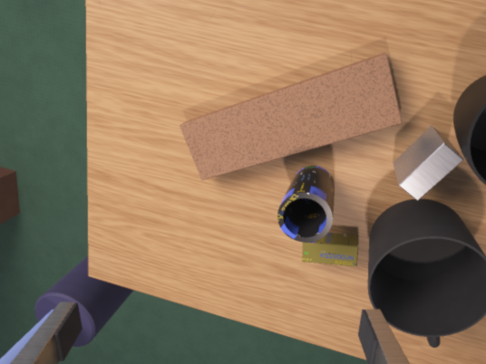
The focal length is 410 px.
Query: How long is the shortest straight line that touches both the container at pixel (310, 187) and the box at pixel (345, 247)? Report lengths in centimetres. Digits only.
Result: 2.9
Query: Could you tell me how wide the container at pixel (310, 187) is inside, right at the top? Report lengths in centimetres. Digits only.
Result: 3.6
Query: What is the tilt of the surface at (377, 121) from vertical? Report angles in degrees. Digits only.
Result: 90
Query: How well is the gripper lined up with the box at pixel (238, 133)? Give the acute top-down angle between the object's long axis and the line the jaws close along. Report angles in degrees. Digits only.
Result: 21
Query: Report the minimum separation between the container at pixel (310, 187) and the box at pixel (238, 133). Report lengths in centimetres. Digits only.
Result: 2.0
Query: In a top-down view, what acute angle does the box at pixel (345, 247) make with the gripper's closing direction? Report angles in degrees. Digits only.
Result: 4
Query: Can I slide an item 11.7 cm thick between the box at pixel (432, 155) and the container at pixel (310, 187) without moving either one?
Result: nope
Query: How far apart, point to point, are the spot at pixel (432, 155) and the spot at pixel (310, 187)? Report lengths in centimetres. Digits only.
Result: 9.6
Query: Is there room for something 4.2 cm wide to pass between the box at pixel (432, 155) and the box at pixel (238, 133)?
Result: nope
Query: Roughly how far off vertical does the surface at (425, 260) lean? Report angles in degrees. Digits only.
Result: 90
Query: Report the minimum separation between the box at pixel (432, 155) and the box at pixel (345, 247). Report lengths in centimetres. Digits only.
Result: 7.7
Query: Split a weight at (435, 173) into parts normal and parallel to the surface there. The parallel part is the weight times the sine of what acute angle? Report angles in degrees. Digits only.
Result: 0
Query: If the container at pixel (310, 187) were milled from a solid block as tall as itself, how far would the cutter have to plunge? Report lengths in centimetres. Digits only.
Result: 7.2
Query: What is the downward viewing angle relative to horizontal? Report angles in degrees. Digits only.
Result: 65
